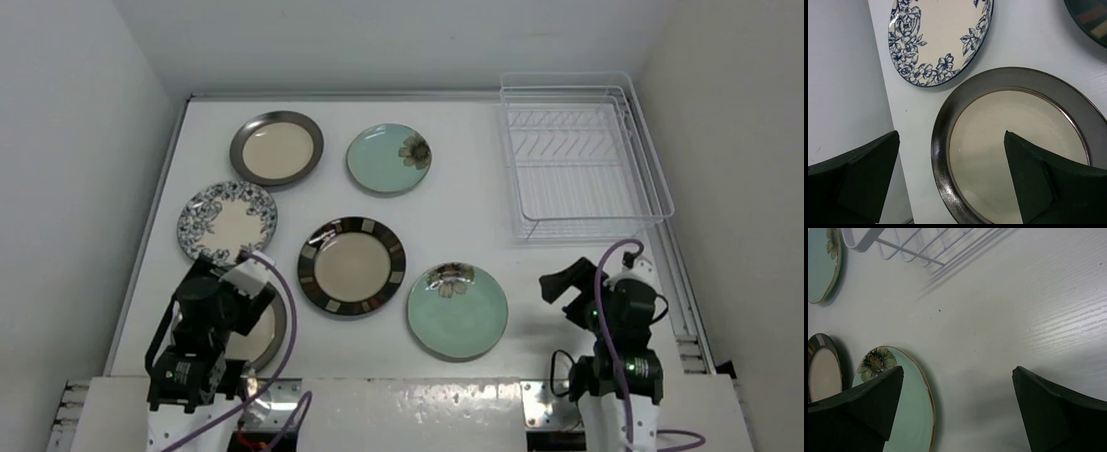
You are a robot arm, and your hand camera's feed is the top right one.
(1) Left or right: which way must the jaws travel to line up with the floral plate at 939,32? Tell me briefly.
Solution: It's left for the floral plate at 939,32.
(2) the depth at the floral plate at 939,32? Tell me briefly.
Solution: The floral plate at 939,32 sits about 30.0 cm away.
